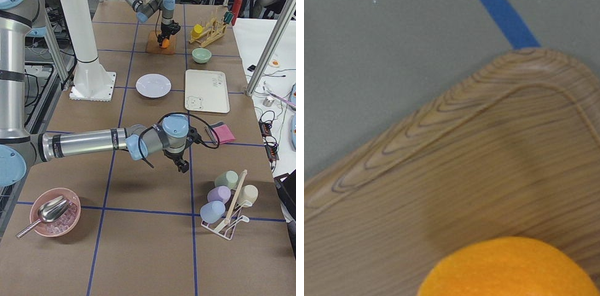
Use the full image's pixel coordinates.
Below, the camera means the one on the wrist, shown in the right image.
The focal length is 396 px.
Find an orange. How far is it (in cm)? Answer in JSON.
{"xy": [512, 280], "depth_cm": 12.4}
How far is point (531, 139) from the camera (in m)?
0.16
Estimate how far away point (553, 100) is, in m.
0.16
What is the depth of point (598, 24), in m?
0.17
